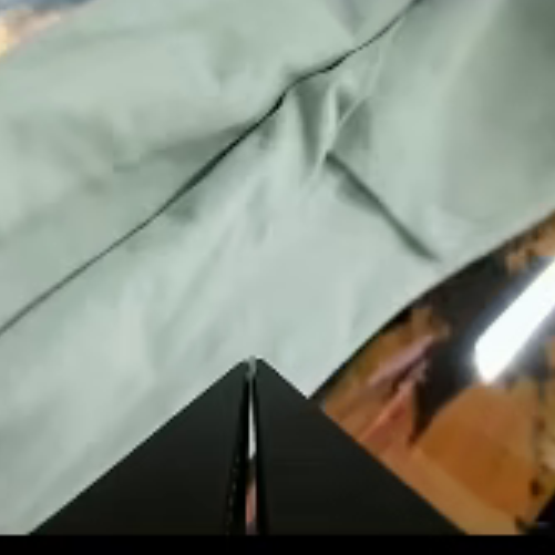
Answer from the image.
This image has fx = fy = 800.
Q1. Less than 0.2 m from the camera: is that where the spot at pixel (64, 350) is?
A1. no

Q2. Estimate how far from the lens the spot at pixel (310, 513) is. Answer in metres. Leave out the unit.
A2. 0.117

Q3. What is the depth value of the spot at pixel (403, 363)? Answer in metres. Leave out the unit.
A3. 0.439

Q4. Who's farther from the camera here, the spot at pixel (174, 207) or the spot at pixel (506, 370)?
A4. spot at pixel (506, 370)

